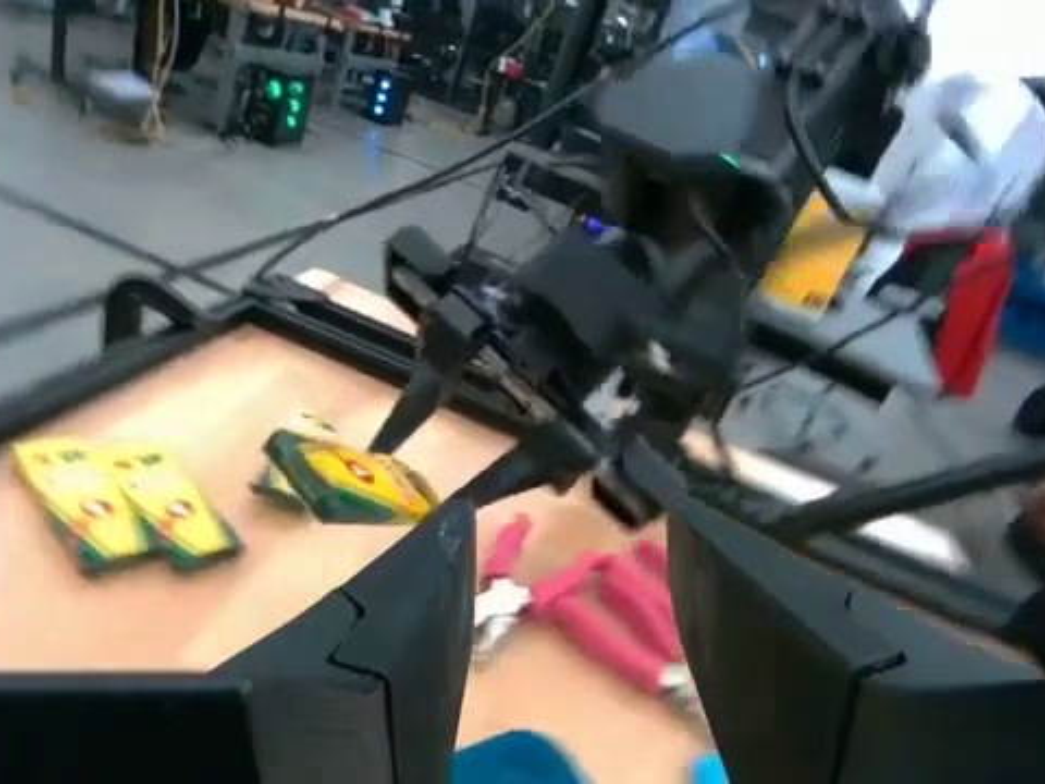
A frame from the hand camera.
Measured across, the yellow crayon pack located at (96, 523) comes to 4cm.
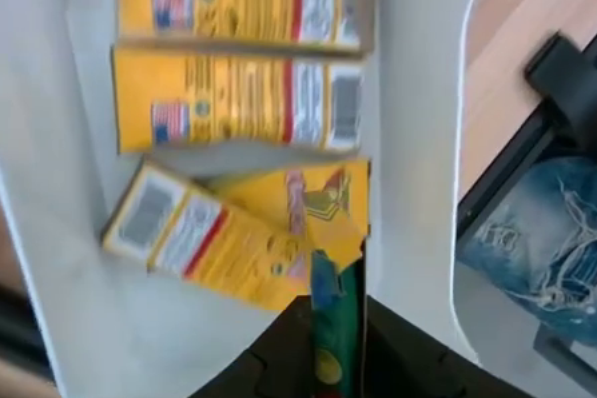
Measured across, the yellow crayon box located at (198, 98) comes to 3cm.
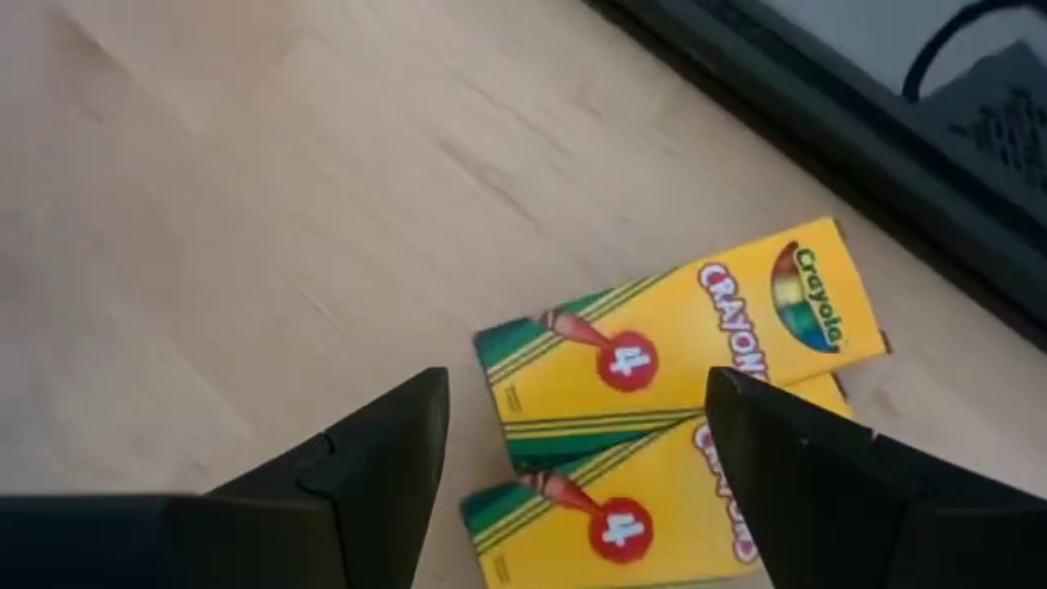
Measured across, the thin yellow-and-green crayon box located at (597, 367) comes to 3cm.
